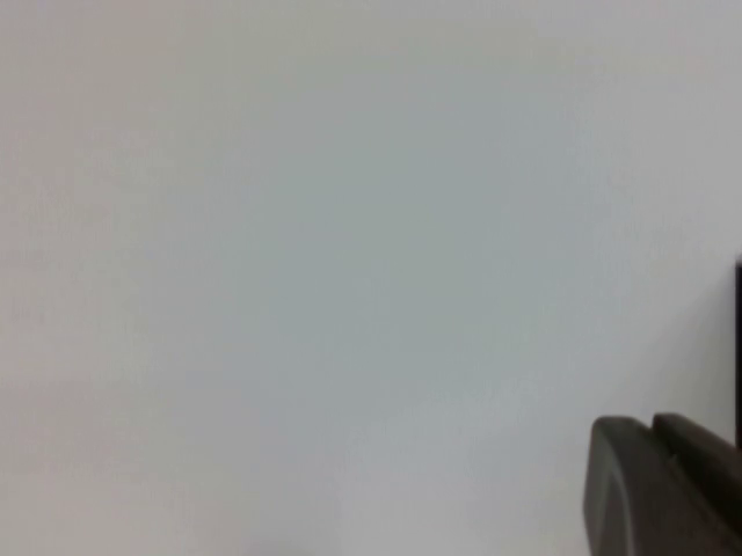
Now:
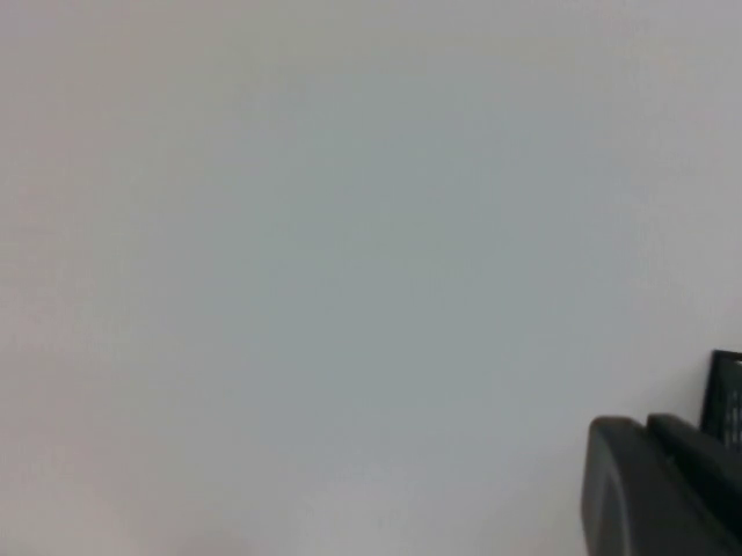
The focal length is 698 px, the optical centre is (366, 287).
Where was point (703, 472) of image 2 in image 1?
on the gripper
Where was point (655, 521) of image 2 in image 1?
on the gripper
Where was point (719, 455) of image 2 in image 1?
on the gripper
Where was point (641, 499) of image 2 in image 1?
on the gripper
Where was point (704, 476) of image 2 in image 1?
on the gripper
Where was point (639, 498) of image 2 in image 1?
on the gripper
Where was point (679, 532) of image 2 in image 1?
on the gripper
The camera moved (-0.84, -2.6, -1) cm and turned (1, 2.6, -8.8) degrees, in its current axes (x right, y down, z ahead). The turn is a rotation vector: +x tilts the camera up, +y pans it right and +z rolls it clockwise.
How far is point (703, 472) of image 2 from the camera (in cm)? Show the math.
In image 1: it moves with the camera, so can't triangulate
Depth ≈ 9.2 cm
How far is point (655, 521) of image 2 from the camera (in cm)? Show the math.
In image 1: it moves with the camera, so can't triangulate
Depth ≈ 7.8 cm
